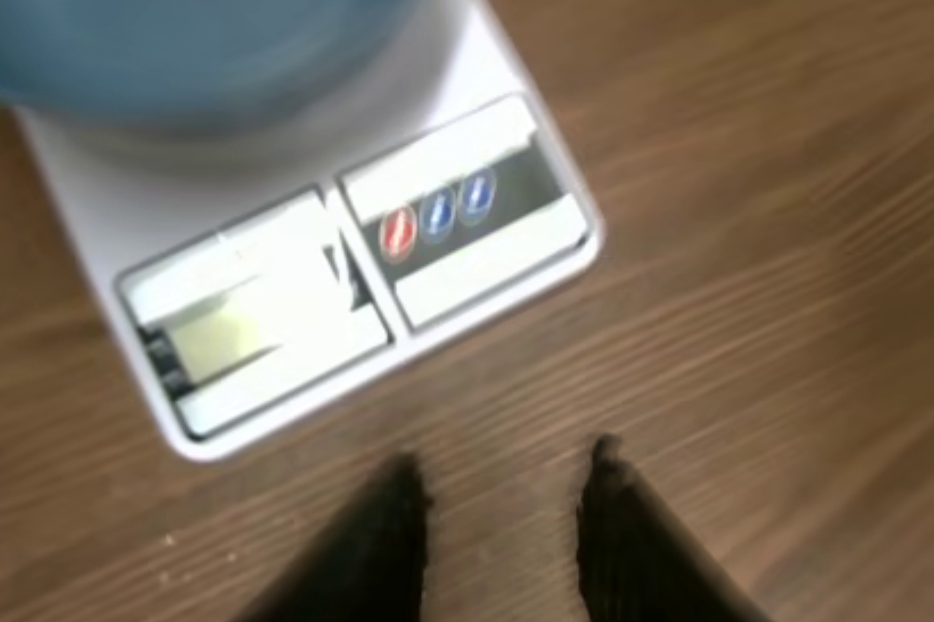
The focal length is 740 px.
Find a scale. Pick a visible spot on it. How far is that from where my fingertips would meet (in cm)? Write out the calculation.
Where the fingertips would meet: pixel (507, 491), depth ≈ 9.5 cm
Scale: pixel (301, 247), depth ≈ 23.3 cm
Forward = object depth - fingertip depth = 23.3 - 9.5 = 13.8 cm
Right of the fingertips ≈ -6.6 cm
Down from the fingertips ≈ -2.8 cm
Straight-line distance = √(forward² + right² + down²) = √(13.8² + (-6.6)² + (-2.8)²) = 15.6 cm
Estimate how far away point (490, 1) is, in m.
0.285
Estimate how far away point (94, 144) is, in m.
0.229
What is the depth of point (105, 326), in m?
0.239
